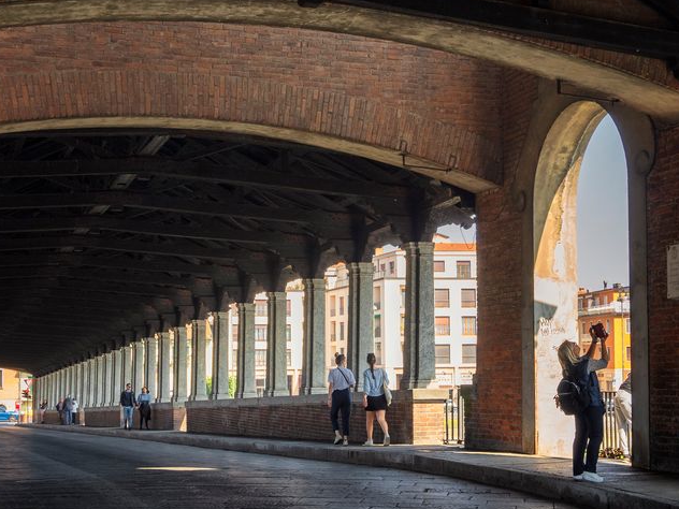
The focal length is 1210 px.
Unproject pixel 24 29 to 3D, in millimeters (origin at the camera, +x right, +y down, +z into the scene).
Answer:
(-3700, -2643, 13999)

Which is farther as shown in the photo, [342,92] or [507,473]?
[342,92]

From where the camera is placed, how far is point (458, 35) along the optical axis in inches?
428

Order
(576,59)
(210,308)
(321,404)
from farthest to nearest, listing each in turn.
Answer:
(210,308) > (321,404) > (576,59)

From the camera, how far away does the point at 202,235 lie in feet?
83.6

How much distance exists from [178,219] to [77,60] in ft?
42.3

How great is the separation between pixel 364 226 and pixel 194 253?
262 inches

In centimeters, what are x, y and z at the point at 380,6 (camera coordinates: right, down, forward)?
(33, -198, 967)

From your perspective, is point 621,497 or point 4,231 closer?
point 621,497

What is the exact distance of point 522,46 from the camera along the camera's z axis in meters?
11.3

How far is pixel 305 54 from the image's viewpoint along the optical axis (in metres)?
15.2

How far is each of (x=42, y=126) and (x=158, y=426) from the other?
2595cm

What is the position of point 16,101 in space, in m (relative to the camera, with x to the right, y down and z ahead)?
(-3.78, -1.79, 13.95)

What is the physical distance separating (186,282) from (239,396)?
583 cm

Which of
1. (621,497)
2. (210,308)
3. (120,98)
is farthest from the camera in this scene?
(210,308)

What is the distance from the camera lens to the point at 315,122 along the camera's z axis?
49.8ft

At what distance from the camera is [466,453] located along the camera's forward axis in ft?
49.7

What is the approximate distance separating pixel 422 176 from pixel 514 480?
8.09 meters

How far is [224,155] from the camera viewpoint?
2081cm

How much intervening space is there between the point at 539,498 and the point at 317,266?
1504 cm

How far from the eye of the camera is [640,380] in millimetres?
12689

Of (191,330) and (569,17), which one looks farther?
(191,330)

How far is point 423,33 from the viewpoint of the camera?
1077 centimetres
